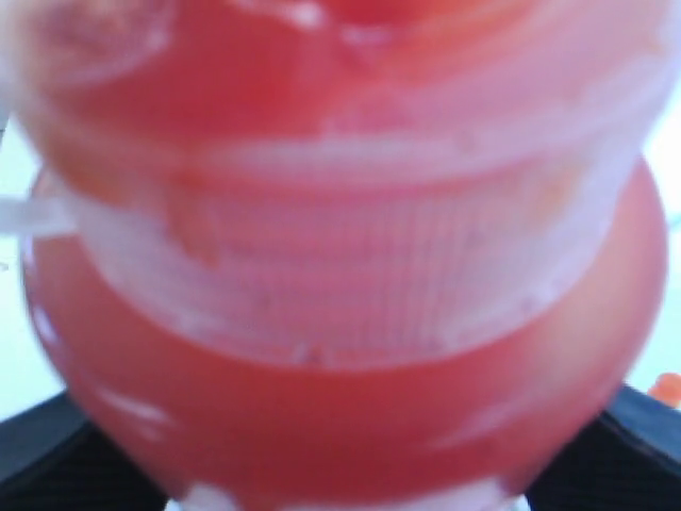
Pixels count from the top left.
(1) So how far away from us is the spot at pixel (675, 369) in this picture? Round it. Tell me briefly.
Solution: 9 in from the camera.
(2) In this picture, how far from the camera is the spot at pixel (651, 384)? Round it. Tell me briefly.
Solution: 9 in.
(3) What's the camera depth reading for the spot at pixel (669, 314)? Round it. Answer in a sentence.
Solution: The spot at pixel (669, 314) sits about 10 in away.
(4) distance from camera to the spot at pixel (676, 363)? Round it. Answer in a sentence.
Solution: Its depth is about 9 in.
